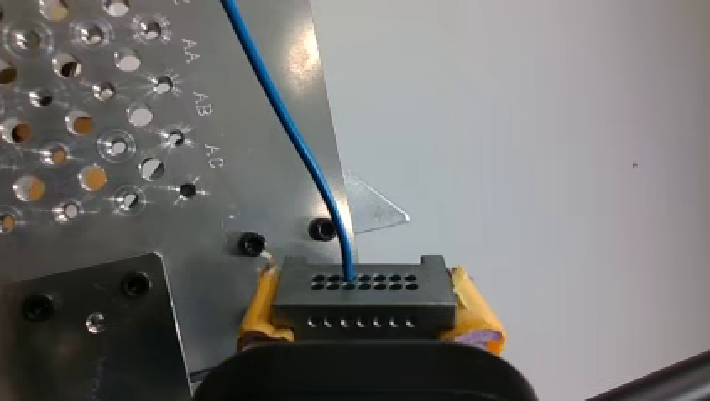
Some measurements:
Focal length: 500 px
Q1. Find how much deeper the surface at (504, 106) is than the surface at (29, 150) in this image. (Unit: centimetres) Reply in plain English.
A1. Something like 9 cm.

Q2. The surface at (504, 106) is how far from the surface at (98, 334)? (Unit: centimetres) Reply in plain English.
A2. 21 cm

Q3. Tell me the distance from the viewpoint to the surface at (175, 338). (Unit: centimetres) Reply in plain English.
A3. 18 cm or so.

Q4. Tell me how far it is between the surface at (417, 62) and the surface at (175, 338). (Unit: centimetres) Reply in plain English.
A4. My estimate is 16 cm.

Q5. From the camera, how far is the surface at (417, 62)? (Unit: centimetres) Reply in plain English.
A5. I'd say 25 cm.

